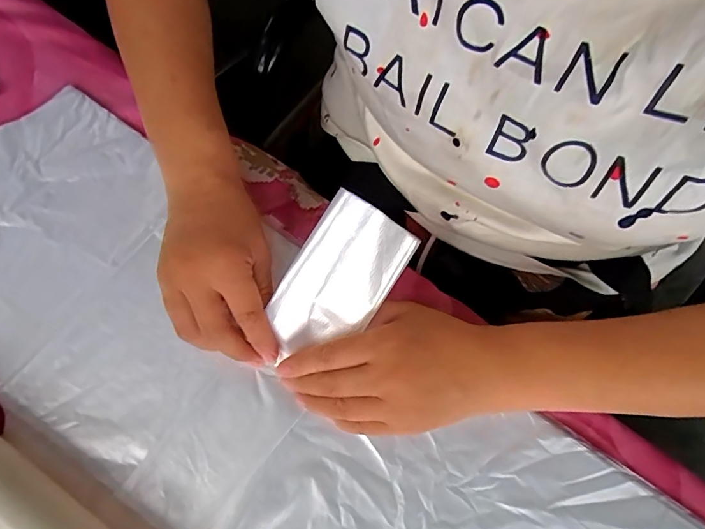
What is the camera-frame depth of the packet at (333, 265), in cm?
27.7
